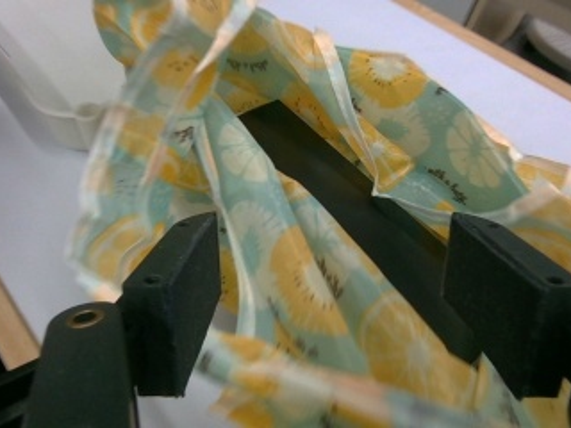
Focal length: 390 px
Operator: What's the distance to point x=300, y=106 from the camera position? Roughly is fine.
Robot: 0.24 meters
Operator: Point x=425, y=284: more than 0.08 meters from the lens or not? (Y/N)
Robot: Y
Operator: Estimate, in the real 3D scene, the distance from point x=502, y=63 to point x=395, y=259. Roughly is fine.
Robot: 0.36 meters
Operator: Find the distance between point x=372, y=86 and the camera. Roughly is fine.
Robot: 0.21 meters
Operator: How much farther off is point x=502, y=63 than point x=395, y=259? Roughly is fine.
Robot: 0.24 meters
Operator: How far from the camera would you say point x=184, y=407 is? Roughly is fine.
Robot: 0.19 meters
